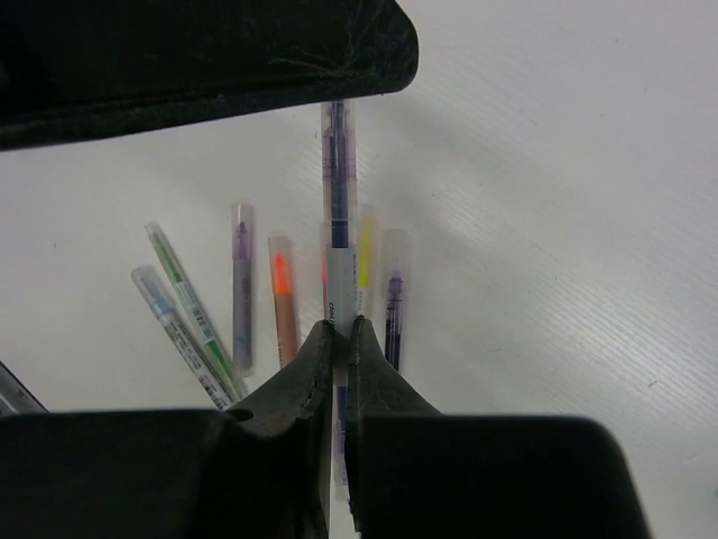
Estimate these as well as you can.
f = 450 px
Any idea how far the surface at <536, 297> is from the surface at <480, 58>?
0.151m
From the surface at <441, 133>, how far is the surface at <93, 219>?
0.269m
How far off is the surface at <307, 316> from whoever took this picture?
0.294m
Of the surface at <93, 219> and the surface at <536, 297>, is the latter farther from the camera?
Nope
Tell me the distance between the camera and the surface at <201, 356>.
0.308m
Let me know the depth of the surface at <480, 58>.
0.275m
